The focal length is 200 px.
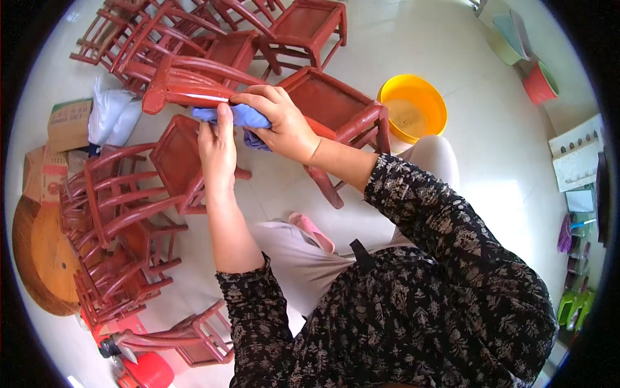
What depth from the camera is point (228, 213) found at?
0.269m

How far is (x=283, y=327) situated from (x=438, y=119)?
2.739 feet

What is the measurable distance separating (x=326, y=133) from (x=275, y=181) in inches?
21.64

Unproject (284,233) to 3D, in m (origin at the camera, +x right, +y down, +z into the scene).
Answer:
(-0.061, 0.095, 0.495)

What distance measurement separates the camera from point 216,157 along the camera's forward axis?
0.239m

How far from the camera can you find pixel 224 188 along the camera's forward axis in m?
0.258

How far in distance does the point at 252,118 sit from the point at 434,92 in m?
0.662

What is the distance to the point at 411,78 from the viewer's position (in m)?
0.545

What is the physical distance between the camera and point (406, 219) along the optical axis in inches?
10.66

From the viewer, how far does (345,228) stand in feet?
2.819

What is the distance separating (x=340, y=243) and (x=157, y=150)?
954mm

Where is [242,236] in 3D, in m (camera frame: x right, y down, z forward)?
(-0.100, 0.062, 0.288)

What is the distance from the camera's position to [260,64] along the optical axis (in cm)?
84.5

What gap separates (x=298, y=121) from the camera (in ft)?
0.881

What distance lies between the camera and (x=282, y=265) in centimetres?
40.6

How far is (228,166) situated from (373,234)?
72.0 centimetres

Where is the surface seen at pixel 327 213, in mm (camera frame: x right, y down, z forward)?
(84, 78, 878)
